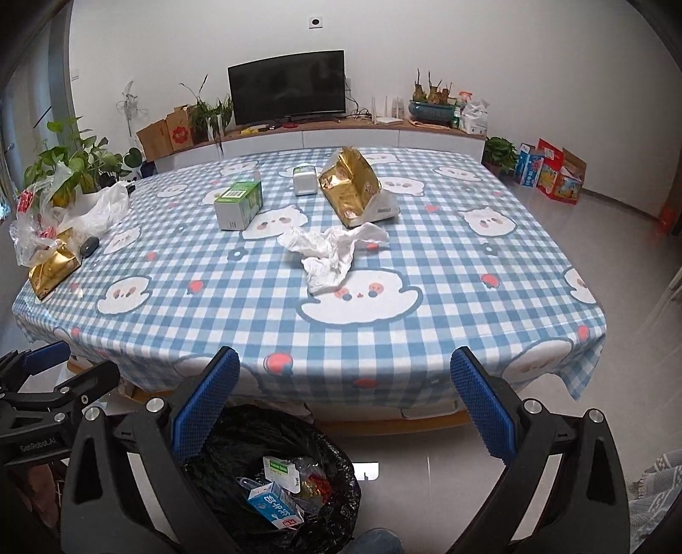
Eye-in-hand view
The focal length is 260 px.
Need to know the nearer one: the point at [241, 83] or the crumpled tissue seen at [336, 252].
crumpled tissue seen at [336, 252]
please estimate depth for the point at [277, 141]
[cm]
139.2
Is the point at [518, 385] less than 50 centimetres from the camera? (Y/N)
Y
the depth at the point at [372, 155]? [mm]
589
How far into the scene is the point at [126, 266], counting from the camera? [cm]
32.1
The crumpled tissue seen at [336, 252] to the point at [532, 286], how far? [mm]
250
